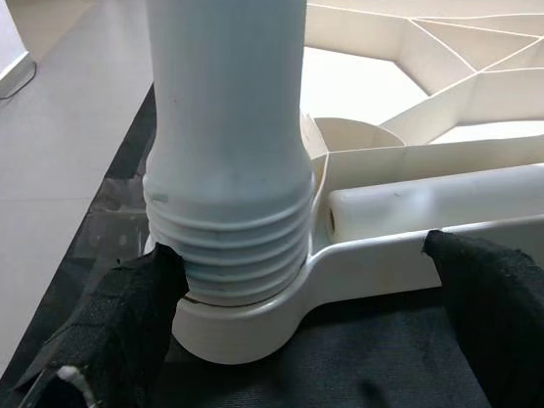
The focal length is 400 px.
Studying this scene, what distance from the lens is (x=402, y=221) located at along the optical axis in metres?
0.145

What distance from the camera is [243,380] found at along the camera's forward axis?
0.451ft

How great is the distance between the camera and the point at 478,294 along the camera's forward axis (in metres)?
0.079

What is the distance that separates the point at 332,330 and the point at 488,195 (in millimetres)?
80

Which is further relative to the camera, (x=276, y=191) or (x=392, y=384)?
(x=392, y=384)

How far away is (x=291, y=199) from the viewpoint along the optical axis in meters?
0.105

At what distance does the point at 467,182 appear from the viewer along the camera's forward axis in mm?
156

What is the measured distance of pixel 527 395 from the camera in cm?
6.5

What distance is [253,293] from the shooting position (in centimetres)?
11.4

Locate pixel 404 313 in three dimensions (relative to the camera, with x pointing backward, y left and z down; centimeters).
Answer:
(-15.7, -5.3, 4.4)

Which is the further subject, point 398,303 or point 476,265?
point 398,303

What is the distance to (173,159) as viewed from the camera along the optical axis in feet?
0.318

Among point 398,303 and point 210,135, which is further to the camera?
point 398,303

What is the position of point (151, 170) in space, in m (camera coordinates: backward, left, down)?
(-0.103, 0.031, -0.009)

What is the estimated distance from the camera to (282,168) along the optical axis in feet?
0.334

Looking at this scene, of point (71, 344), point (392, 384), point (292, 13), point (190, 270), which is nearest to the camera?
point (71, 344)

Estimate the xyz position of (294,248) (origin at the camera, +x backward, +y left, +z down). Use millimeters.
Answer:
(-115, -6, 13)

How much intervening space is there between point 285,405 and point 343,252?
2.17 inches

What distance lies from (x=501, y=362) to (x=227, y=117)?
0.243ft

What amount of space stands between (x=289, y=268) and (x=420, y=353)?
6.8 cm

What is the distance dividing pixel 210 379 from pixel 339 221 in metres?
0.072

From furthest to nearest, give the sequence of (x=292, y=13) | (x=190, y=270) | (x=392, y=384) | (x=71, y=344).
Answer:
(x=392, y=384), (x=190, y=270), (x=292, y=13), (x=71, y=344)

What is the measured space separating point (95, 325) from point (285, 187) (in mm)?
56
